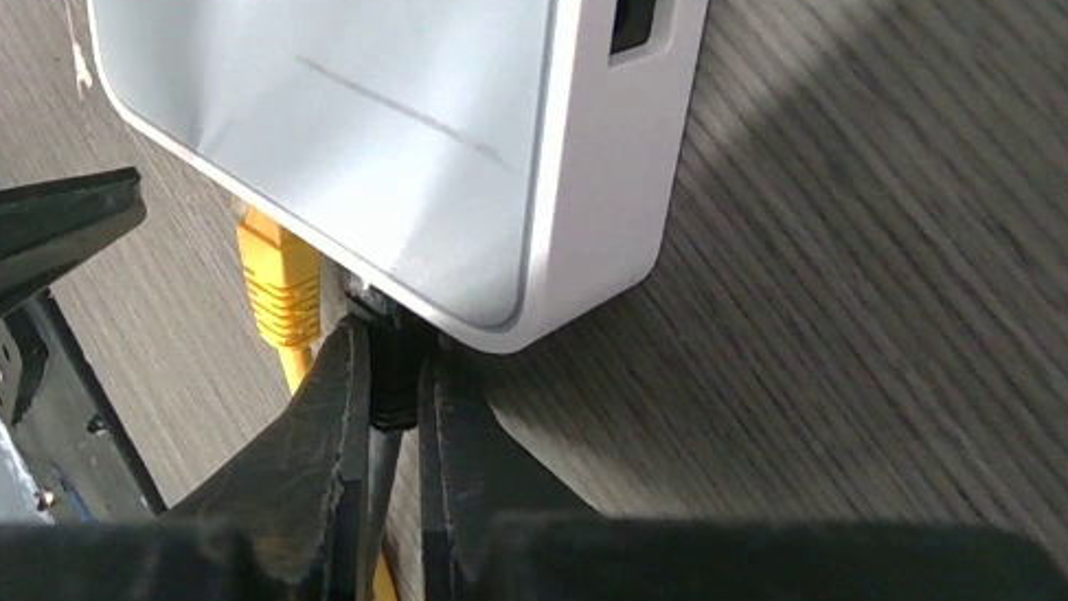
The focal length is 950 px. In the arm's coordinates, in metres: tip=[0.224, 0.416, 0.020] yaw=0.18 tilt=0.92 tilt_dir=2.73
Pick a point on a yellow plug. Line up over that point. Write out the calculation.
Yellow plug: pixel (281, 277)
Going straight down, the gripper lands at: (436, 342)
Offset right in the picture ≈ -0.020 m
Offset up in the picture ≈ 0.010 m
Picture right, in the arm's axes = (cos(yaw), sin(yaw)) = (cos(0.18), sin(0.18)) = (0.984, 0.179)
Picture up, in the arm's axes = (-sin(yaw), cos(yaw)) = (-0.179, 0.984)
Move = offset right × picture right + offset up × picture up = -0.020 × (0.984, 0.179) + 0.010 × (-0.179, 0.984) = (-0.021, 0.006) m
Goal = tip + move = (0.224, 0.416) + (-0.021, 0.006) = (0.203, 0.422) m
Length of the move = √((-0.021)² + 0.006²) = 0.022 m
Already lined up (within 0.02 m)? 0.022 ≥ 0.02, so no
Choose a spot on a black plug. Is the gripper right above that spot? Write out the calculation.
Black plug: pixel (389, 334)
Going straight down, the gripper lands at: (436, 342)
Offset right in the picture ≈ 0.006 m (measured parallel to the ground, though from here the point appears left of the landing spot)
Offset up in the picture ≈ 0.009 m
Picture right, in the arm's axes = (cos(yaw), sin(yaw)) = (cos(0.18), sin(0.18)) = (0.984, 0.179)
Picture up, in the arm's axes = (-sin(yaw), cos(yaw)) = (-0.179, 0.984)
Move = offset right × picture right + offset up × picture up = 0.006 × (0.984, 0.179) + 0.009 × (-0.179, 0.984) = (0.004, 0.010) m
Goal = tip + move = (0.224, 0.416) + (0.004, 0.010) = (0.228, 0.426) m
Length of the move = √(0.004² + 0.010²) = 0.011 m
Lined up (within 0.02 m)? 0.011 < 0.02, so yes
